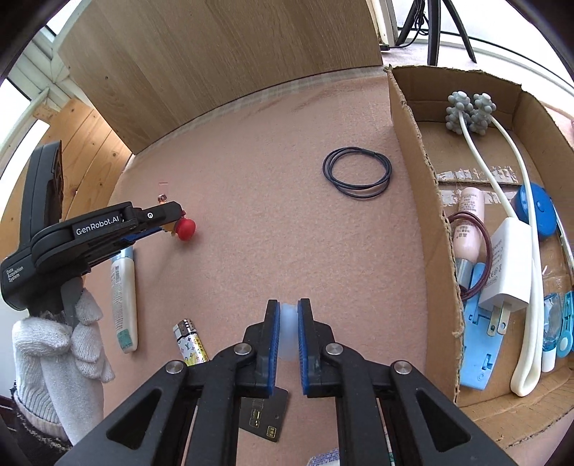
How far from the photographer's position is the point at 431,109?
145 millimetres

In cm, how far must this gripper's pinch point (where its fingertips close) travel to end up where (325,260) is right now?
4.7

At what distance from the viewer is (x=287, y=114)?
23.4 cm

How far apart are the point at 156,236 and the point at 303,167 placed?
0.197 metres

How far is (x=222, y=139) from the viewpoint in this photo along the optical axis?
264 mm

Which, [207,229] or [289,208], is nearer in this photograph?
[289,208]

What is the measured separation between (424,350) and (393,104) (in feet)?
0.612

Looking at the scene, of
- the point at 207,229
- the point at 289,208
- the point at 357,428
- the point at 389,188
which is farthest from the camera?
the point at 207,229

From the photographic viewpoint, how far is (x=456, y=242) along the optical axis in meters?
0.109

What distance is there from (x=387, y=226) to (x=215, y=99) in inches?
13.80

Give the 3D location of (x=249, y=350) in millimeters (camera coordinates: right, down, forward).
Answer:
(-15, 39, 78)

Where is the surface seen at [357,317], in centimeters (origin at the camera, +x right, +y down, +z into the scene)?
(4.5, 4.5, 13.6)

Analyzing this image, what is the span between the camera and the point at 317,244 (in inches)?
6.44

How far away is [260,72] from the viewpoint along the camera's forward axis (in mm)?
262

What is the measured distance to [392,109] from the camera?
0.489 ft

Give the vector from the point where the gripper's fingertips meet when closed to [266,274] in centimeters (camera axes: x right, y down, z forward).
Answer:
(-1.8, -1.7, 4.1)

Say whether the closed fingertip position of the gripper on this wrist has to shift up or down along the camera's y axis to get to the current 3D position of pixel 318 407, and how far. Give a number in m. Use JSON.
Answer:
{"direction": "down", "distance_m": 0.071}

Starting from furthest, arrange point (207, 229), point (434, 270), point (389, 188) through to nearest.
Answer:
point (207, 229) > point (389, 188) > point (434, 270)

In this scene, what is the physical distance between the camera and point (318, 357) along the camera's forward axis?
0.075 m

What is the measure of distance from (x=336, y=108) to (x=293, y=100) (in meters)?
0.066

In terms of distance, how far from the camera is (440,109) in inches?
5.54

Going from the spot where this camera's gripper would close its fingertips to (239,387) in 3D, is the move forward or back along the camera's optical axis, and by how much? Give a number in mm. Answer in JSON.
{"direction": "back", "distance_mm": 65}

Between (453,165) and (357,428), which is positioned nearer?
(357,428)

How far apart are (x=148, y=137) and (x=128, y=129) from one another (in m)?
0.060

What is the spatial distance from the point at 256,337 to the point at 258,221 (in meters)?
0.118

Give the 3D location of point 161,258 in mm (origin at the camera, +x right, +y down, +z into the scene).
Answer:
(-146, 11, 226)

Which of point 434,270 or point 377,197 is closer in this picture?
point 434,270
